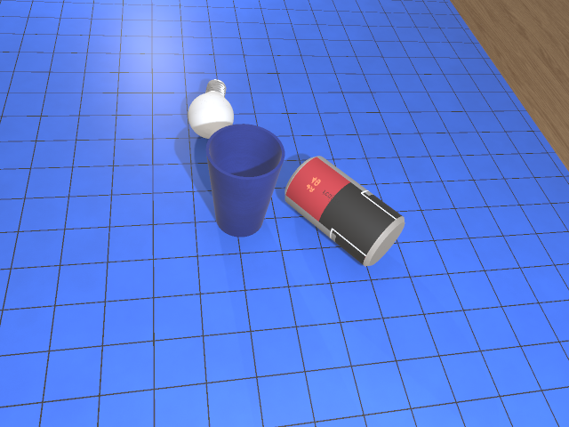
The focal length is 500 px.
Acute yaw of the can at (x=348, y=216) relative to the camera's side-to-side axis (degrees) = 44 deg
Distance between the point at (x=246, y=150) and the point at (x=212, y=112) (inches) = 3.9 inches
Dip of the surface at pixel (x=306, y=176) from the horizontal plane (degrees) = 32 deg
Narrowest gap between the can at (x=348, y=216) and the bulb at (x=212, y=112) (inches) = 4.7 inches
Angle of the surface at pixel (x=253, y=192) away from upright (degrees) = 6 deg
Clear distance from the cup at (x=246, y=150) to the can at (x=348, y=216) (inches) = 0.7 inches
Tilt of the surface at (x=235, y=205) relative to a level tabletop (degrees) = 84 deg
